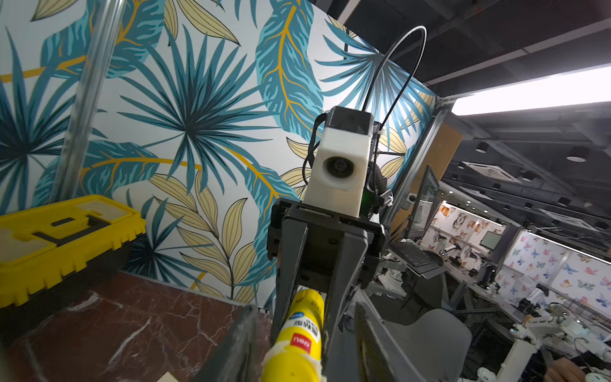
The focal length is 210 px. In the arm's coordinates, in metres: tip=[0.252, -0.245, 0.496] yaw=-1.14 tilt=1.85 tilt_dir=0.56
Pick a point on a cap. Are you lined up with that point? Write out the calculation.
Cap: at (290, 363)
Spot straight below the gripper: (287, 350)
Error right in the image ≈ 0.002 m
Error up in the image ≈ -0.005 m
Image right, in the arm's axes = (cos(yaw), sin(yaw)) = (cos(-1.14), sin(-1.14)) = (0.418, -0.909)
Image up, in the arm's axes = (-sin(yaw), cos(yaw)) = (0.909, 0.418)
Move = error right * image right + error up * image up = 0.002 * (0.418, -0.909) + (-0.005) * (0.909, 0.418) = (-0.004, -0.004) m
Target = tip + move = (0.252, -0.245) + (-0.004, -0.004) = (0.248, -0.249) m
Length of the move = sqrt((-0.004)^2 + (-0.004)^2) = 0.006 m
Lined up (within 0.02 m)? 0.006 < 0.02, so yes
